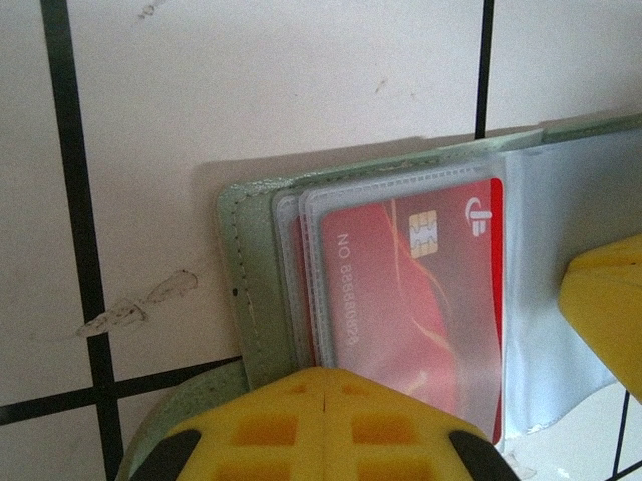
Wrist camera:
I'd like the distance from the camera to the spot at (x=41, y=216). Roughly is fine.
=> It's roughly 7 cm from the lens.
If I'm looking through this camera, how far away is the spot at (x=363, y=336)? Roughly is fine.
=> Roughly 10 cm.
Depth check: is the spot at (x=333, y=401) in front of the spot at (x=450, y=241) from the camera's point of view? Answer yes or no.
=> Yes.
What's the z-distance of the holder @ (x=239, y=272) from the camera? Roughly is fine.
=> 9 cm, roughly.
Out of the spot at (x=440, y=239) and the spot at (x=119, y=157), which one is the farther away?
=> The spot at (x=440, y=239), by depth.
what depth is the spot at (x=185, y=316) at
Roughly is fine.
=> I'd say 9 cm.
